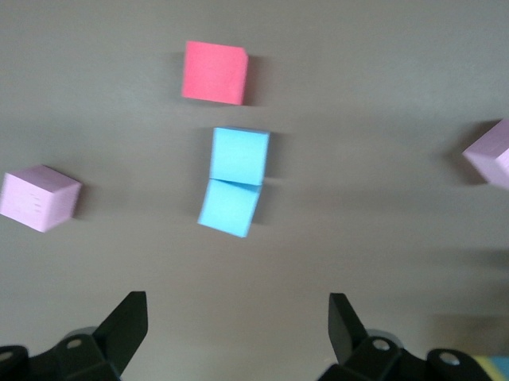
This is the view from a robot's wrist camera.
Operator: If you compare how far the light blue block near x=228, y=208 and the pink cube near x=488, y=154 are from the gripper's fingertips, which one is farther?
Robot: the pink cube
Operator: To reach the pink cube near x=488, y=154, does the pink block near x=40, y=196 need to go left or right, judging by the image?
Robot: right
Operator: Should the gripper move up or down in the image if it needs to get away from the pink block near x=40, y=196?
Robot: down
